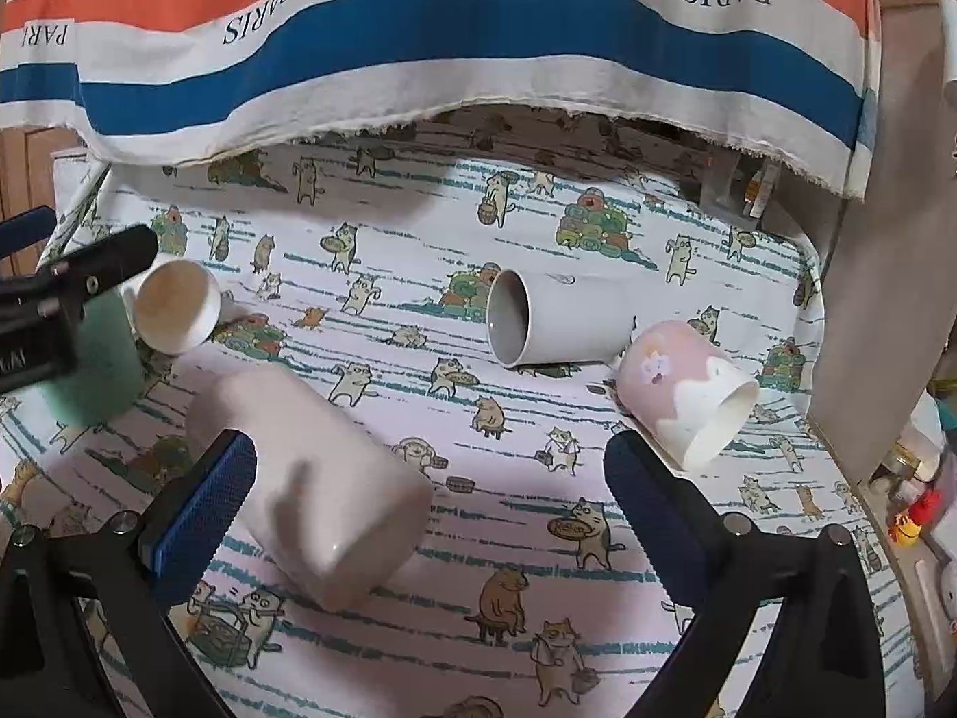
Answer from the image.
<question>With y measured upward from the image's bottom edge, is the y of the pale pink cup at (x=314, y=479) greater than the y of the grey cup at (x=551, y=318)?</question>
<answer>No</answer>
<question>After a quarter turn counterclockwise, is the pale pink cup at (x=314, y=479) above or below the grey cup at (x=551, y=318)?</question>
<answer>Below</answer>
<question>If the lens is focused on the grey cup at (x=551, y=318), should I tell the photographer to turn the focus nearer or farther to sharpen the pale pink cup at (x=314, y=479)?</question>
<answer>Nearer</answer>
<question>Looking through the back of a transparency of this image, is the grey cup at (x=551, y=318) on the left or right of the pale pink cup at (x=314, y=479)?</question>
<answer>Left</answer>
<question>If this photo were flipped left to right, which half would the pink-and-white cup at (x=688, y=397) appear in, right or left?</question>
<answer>Left</answer>
